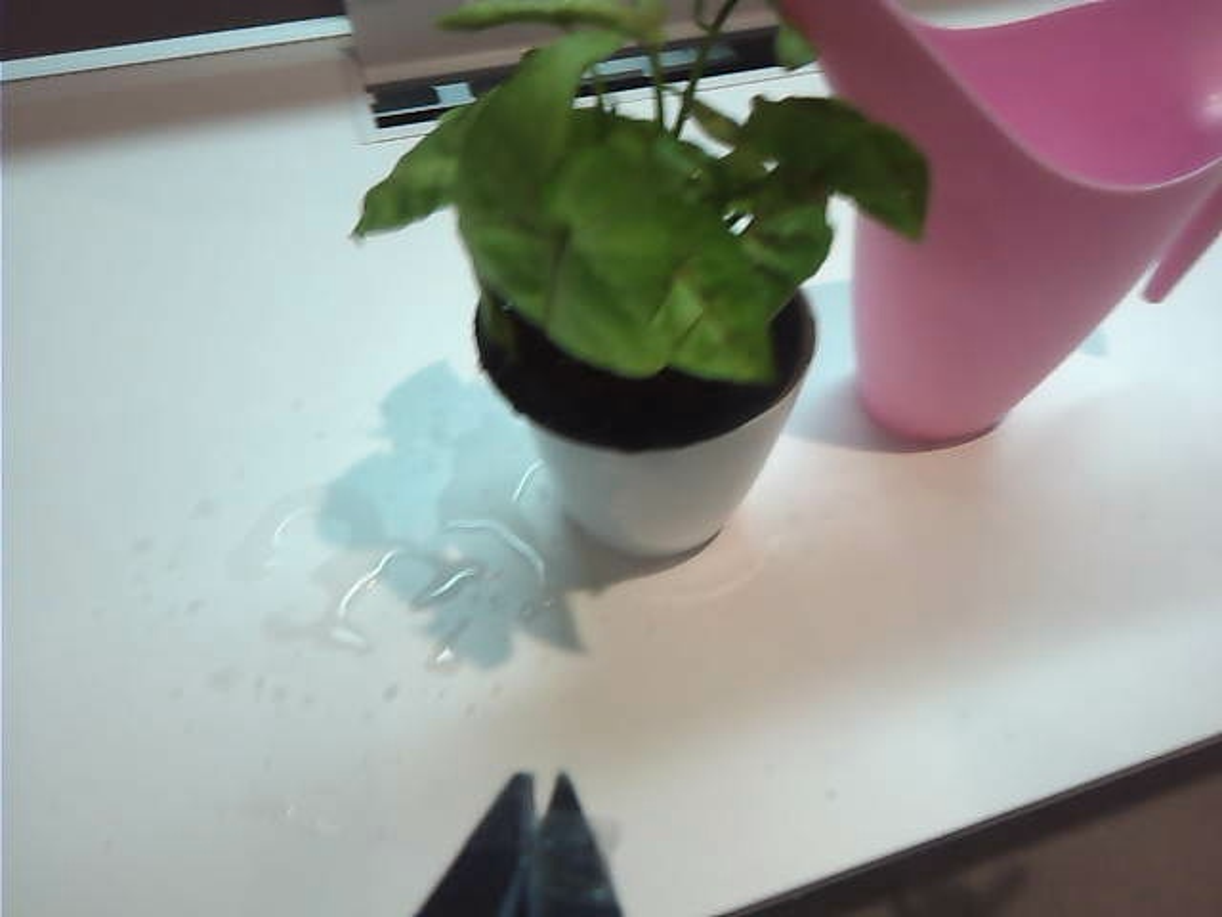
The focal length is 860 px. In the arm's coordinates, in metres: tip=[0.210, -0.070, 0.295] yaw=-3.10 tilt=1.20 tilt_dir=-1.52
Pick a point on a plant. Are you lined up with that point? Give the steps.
Plant: pixel (655, 249)
Spot straight below the gripper: below the image
Gap right in the image ~ 0.014 m
Gap up in the image ~ 0.140 m
Image right, in the arm's axes = (cos(yaw), sin(yaw)) = (cos(-3.10), sin(-3.10)) = (-0.999, -0.042)
Image up, in the arm's axes = (-sin(yaw), cos(yaw)) = (0.042, -0.999)
Move = gap right * image right + gap up * image up = 0.014 * (-0.999, -0.042) + 0.140 * (0.042, -0.999) = (-0.008, -0.140) m
New position = tip + move = (0.210, -0.070) + (-0.008, -0.140) = (0.202, -0.210) m
Length of the move = sqrt((-0.008)**2 + (-0.140)**2) = 0.140 m
Lined up (within 0.02 m)? 0.140 >= 0.02, so no
